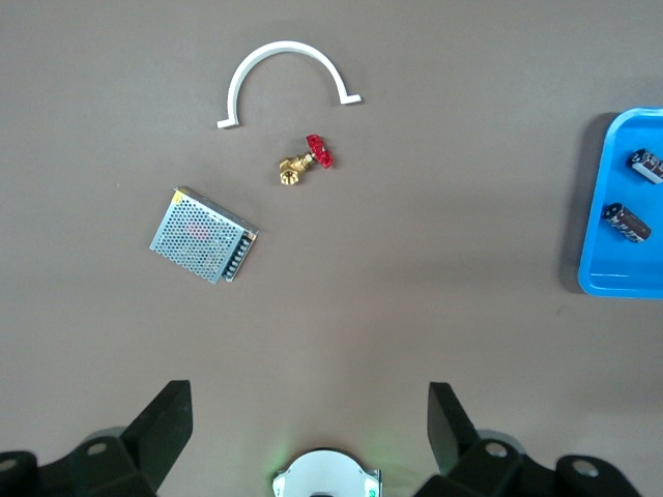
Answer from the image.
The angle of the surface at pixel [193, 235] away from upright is 86°.
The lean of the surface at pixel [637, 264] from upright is 89°.
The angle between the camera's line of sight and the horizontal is 76°.
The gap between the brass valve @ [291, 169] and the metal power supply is 7.7 cm.
